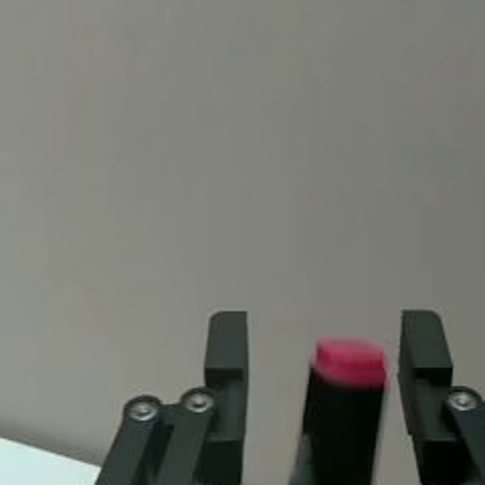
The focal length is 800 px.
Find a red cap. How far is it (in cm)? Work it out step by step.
Pixel: (348, 364)
Endpoints: (314, 363), (384, 363)
Size in the image = 384 - 314 = 70 px
Actual size ~ 1.4 cm
Depth = focal length * actual size / size in the image = 800 * 1.4 / 70 = 16.0 cm
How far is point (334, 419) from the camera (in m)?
0.149
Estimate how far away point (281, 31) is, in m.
0.274
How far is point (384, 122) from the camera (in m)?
0.276
